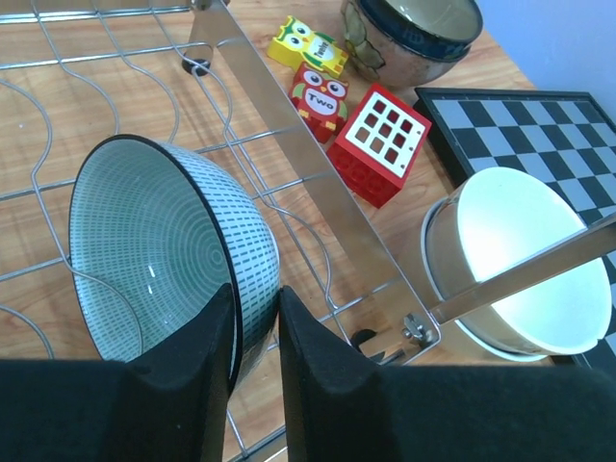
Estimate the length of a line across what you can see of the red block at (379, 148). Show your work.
True size: about 6.3 cm
Edges: (345, 123), (409, 169)
Size in pixels = sqrt((409 - 345)^2 + (169 - 123)^2) = 79 px
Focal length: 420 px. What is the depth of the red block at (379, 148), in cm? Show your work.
Distance = focal length * true size / size in pixels = 420 * 6.3 / 79 = 33.5 cm
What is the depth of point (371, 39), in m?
0.359
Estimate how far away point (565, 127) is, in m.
0.470
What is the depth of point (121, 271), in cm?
18.6
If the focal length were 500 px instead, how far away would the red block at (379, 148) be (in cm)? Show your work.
Distance = focal length * true size / size in pixels = 500 * 6.3 / 79 = 39.9 cm
